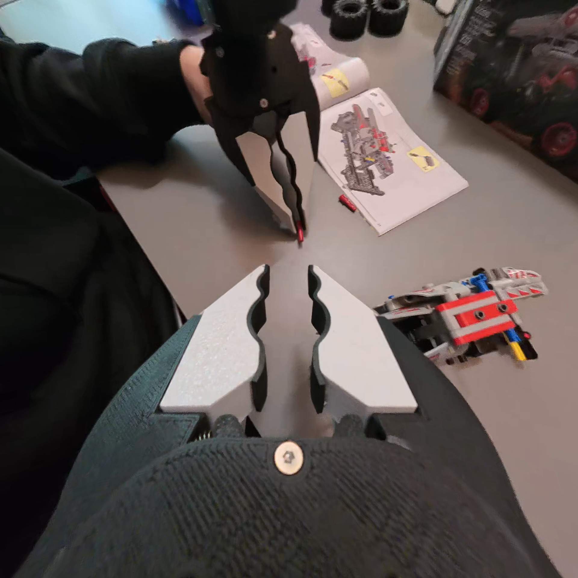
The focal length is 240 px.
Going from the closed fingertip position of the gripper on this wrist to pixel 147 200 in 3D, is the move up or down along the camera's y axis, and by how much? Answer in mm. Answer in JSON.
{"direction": "up", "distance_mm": 93}

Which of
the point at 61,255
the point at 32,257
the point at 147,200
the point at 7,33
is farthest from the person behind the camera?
the point at 7,33

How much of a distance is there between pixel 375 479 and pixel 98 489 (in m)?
0.055

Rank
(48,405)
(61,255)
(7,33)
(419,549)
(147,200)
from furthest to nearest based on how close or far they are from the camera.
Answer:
(7,33) > (147,200) > (61,255) > (48,405) > (419,549)

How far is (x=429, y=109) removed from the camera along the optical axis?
0.322 meters

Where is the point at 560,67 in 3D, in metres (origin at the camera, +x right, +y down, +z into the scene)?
(0.262, -0.213, 0.234)

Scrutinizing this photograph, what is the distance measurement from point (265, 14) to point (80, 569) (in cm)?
19.6

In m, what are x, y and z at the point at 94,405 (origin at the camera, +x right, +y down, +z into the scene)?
(-0.161, 0.097, 0.201)

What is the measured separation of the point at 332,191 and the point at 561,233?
0.807ft

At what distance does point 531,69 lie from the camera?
0.250 metres

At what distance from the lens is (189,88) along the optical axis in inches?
9.09

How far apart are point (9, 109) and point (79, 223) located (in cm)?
13.6

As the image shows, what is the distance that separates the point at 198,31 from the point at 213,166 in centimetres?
28.8

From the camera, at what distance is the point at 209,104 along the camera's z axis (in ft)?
0.638

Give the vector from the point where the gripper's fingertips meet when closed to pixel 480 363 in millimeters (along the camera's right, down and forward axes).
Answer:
(173, 82, 66)

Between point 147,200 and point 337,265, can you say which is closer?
point 337,265

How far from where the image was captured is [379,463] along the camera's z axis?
1.92 inches

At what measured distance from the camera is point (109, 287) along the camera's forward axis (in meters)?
0.248

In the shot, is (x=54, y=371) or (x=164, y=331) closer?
(x=54, y=371)

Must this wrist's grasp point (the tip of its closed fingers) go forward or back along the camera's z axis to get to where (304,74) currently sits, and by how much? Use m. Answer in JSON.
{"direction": "forward", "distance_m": 0.045}

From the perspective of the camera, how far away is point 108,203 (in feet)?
1.134

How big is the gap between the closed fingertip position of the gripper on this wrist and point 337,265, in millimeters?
116

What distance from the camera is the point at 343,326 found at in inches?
3.48

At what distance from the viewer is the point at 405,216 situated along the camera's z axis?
0.272m

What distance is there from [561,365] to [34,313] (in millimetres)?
434

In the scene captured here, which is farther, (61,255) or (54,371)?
(61,255)

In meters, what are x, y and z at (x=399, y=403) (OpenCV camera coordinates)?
(0.029, 0.030, 0.064)
